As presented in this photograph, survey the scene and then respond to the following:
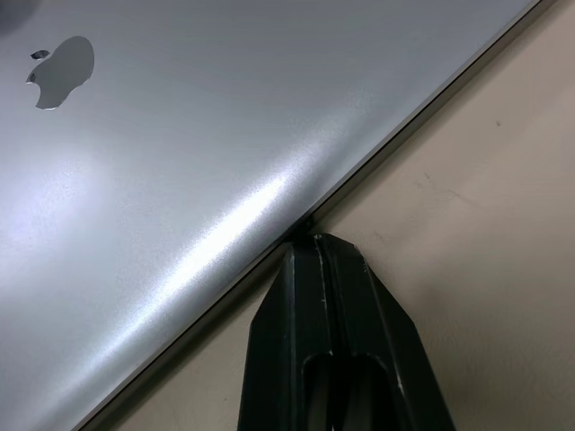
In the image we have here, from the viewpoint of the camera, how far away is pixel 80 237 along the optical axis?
99 mm

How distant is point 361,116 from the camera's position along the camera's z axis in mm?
95

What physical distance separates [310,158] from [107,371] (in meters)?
0.076

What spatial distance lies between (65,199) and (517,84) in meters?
0.138

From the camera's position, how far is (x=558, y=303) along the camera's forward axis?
0.088 m

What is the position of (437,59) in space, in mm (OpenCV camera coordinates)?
(43, -44, 99)

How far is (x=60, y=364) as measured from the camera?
0.090m

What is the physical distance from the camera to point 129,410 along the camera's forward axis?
0.091 metres

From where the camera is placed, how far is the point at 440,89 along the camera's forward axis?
0.328 ft

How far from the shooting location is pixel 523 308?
9.0cm

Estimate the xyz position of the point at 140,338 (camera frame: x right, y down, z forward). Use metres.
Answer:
(-0.037, 0.032, 0.089)

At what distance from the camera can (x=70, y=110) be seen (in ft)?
0.368

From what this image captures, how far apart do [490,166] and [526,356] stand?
5.1 cm

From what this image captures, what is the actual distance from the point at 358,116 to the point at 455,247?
4.5cm

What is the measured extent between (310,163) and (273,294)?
1.45 inches

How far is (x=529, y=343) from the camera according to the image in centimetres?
8.7

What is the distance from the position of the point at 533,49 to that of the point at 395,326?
97 mm

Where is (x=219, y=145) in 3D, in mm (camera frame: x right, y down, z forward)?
(-18, -19, 97)
